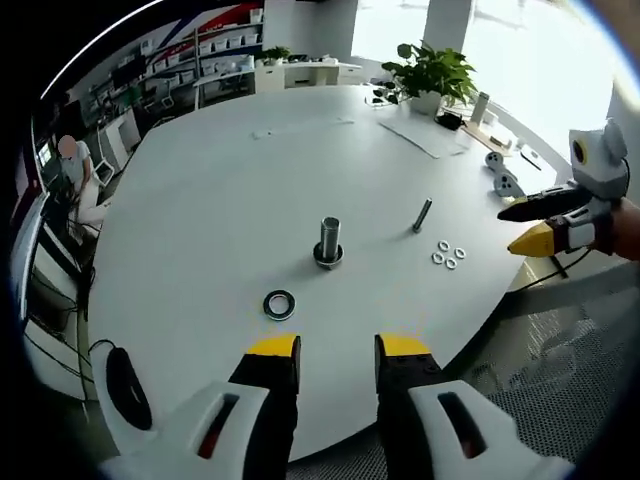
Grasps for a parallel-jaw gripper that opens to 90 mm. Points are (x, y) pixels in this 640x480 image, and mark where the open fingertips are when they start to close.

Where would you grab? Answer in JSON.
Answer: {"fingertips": [[305, 235], [353, 248]]}

